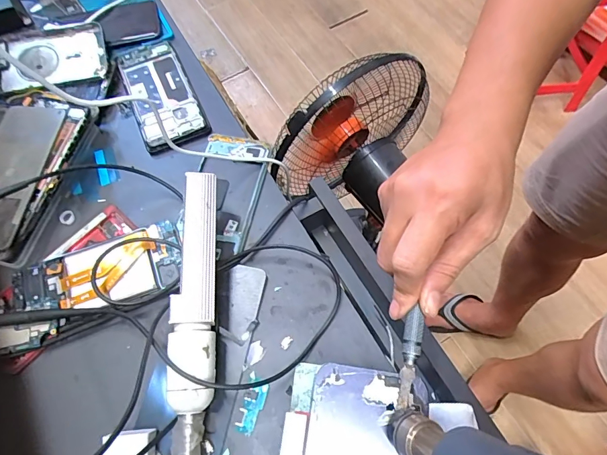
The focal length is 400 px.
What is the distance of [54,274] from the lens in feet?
1.20

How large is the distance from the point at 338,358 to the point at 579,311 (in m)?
1.03

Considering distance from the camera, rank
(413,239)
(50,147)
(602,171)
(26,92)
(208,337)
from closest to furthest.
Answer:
(413,239), (208,337), (50,147), (26,92), (602,171)

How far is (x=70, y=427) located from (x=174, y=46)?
0.44m

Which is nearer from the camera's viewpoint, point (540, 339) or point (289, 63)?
point (540, 339)

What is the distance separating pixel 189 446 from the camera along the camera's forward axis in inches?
11.38

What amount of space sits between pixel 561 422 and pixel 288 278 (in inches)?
38.48

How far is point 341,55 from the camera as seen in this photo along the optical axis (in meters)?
1.56

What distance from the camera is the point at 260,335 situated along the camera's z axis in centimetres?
35.5

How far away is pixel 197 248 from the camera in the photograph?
0.34 meters

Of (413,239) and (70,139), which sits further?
(70,139)

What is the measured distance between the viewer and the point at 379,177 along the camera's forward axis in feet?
2.28

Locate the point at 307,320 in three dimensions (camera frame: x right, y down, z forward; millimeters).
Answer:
(3, 84, 361)

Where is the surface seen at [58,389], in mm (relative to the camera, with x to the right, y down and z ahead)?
(-210, 139, 343)

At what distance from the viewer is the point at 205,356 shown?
0.31 meters

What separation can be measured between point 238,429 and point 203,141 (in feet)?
0.95

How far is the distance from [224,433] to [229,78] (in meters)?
1.43

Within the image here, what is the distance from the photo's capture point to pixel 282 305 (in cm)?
36.7

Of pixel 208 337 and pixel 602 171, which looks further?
pixel 602 171

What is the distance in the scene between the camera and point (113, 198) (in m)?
0.42

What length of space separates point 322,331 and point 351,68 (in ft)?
1.50

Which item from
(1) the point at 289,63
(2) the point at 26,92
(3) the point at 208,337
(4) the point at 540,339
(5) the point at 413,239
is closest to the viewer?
(5) the point at 413,239

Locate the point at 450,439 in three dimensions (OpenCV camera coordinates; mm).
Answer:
(70, 101, 190)
